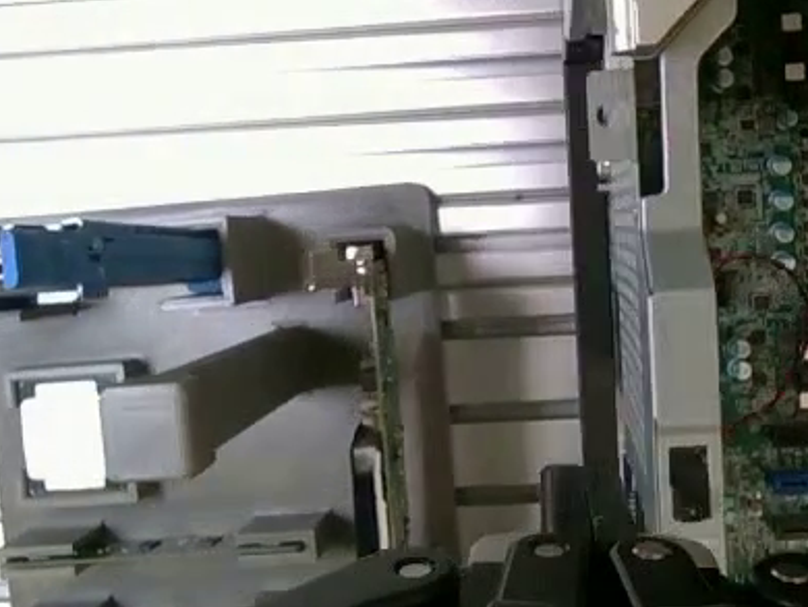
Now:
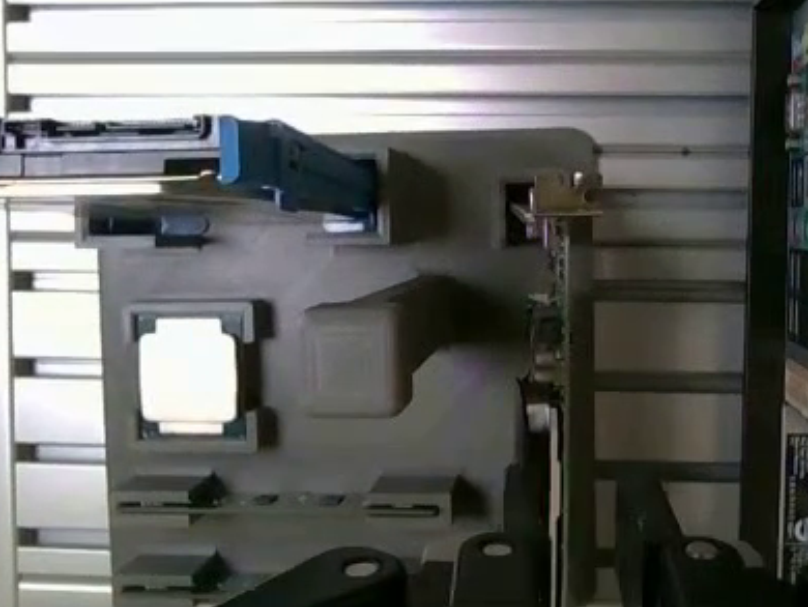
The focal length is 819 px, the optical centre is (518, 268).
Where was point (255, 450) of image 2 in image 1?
[136, 501]
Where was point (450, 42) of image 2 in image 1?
[301, 108]
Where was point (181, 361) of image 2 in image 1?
[60, 422]
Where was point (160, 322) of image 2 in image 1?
[39, 387]
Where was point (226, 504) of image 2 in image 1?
[111, 553]
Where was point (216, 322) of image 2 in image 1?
[92, 383]
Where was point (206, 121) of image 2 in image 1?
out of view
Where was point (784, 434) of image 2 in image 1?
[620, 456]
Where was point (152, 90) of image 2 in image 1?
[22, 169]
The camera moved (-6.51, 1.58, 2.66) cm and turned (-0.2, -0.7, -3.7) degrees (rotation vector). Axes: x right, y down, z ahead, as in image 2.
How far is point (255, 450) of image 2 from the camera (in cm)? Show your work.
In image 1: (136, 501)
Lens distortion: small
With the camera's turn undone = (136, 501) rotated by (0.2, 0.7, 3.7) degrees = (134, 472)
Shift in x = 134 - 255 = -121 px
Pixels from centre = 134 - 518 = -384 px
Depth = (focal length * move right - pixels from centre * move ahead) / shift = (819 * (-6.51) - (-384) * 2.66) / (-121) = (-5331.69 - (-1021.44)) / (-121) = -4310.25 / (-121) = 35.6 cm
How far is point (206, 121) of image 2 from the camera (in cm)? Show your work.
In image 1: out of view, so can't triangulate
Depth: about 20.1 cm
